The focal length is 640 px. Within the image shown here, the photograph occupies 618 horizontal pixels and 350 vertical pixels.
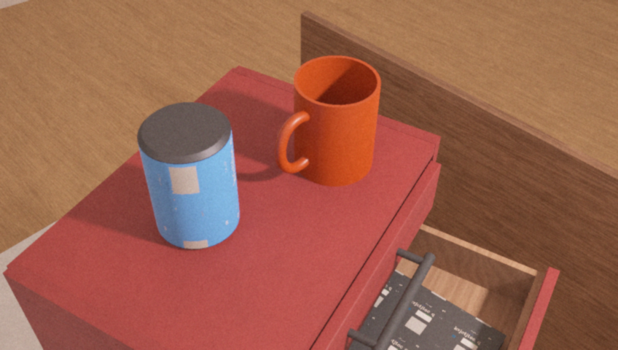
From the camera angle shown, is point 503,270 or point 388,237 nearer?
point 388,237

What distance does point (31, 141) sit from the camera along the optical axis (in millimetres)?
2632

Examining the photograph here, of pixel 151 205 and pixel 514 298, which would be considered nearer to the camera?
pixel 151 205

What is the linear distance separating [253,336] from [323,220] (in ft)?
0.436

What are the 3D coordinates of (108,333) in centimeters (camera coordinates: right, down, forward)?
(-15.5, 12.3, 49.5)

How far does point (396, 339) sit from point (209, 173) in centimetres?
29.7

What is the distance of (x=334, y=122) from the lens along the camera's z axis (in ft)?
1.827

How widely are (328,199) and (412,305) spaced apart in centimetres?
18.1

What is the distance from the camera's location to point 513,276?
0.696 metres

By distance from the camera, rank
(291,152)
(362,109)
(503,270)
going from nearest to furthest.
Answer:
(362,109), (291,152), (503,270)

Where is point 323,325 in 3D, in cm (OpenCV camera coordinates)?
(1.2, 12.2, 51.8)

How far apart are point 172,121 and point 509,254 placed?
95.8cm

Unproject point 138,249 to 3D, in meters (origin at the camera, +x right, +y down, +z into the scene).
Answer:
(-0.149, 0.065, 0.556)

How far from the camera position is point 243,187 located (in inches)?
24.06

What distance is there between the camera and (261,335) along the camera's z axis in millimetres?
496

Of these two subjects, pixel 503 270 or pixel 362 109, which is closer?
pixel 362 109

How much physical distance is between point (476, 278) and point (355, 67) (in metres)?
0.294

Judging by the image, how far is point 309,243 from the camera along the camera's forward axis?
0.562 metres

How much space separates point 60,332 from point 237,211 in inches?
7.31

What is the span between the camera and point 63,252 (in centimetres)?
55.2

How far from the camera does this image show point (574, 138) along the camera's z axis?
268.8cm

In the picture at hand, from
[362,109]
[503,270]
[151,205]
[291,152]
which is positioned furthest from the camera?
[503,270]

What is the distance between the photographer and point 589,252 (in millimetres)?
1139
